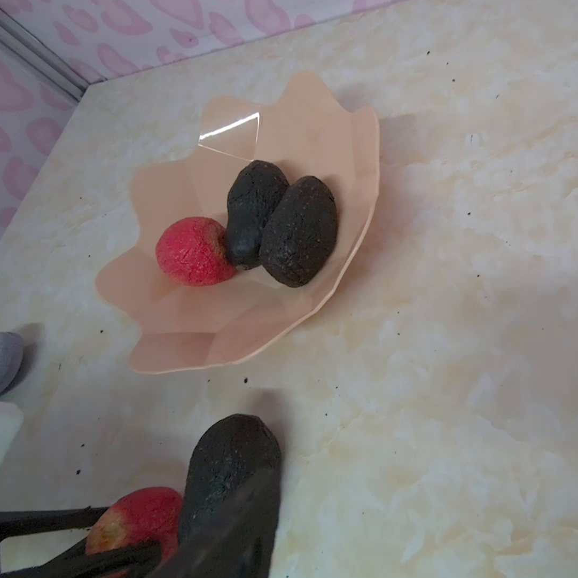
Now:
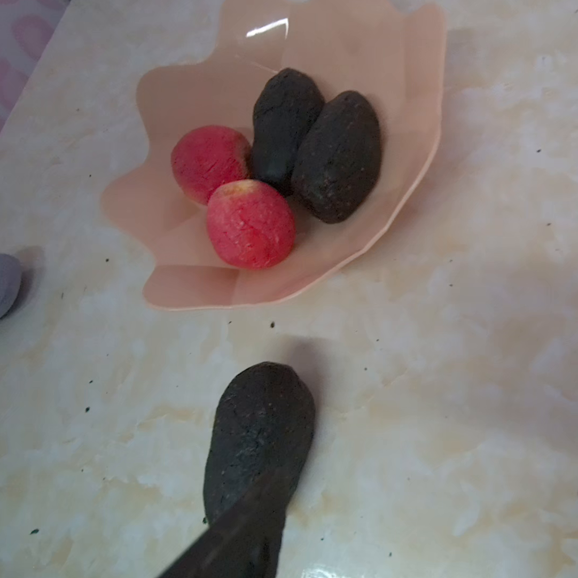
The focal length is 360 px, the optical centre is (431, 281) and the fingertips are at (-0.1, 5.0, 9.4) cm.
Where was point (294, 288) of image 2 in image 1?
[260, 344]
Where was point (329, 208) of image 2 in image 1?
[291, 275]
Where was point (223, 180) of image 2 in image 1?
[198, 261]
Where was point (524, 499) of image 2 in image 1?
[462, 522]
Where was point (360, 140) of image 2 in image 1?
[316, 216]
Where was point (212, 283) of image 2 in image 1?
[191, 347]
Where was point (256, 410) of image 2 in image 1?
[224, 457]
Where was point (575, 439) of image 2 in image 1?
[503, 464]
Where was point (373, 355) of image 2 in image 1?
[332, 401]
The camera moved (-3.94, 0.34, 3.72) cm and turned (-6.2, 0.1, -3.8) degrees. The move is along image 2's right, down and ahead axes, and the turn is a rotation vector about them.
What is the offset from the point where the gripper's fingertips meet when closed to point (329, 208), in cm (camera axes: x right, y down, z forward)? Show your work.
Same point in image 1: (291, 275)
Lens distortion: small
Corrected for the turn = (291, 275) rotated by (6.2, -0.1, 3.8) degrees = (291, 226)
Shift in x = 291 - 329 = -38 px
Pixels from centre = 291 - 431 = -140 px
Depth = (focal length × move right - pixels from centre × move ahead) / shift = (360 × (-3.94) - (-140) × 3.72) / (-38) = (-1418.4 - (-520.8)) / (-38) = -897.6 / (-38) = 23.6 cm
Right of the camera ≈ -6.7 cm
Down from the camera ≈ -4.5 cm
Offset = (right, down, depth) - fingertips = (-6.7, -4.5, 23.6) - (-0.1, 5.0, 9.4) = (-6.6, -9.5, 14.2) cm
If I closed now, would that point be between the fingertips? no
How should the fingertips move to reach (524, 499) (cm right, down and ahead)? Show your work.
Same point in image 1: (462, 522)
Lens distortion: small
Corrected for the turn = (462, 522) rotated by (6.2, -0.1, 3.8) degrees = (446, 471)
Shift in x = 446 - 524 = -78 px
Pixels from centre = 446 - 431 = 15 px
Depth = (focal length × move right - pixels from centre × move ahead) / shift = (360 × (-3.94) - 15 × 3.72) / (-78) = (-1418.4 - 55.8) / (-78) = -1474.2 / (-78) = 18.9 cm
Right of the camera ≈ 5.0 cm
Down from the camera ≈ 10.7 cm
Offset = (right, down, depth) - fingertips = (5.0, 10.7, 18.9) - (-0.1, 5.0, 9.4) = (5.1, 5.7, 9.5) cm
If I closed now, would that point be between the fingertips? no
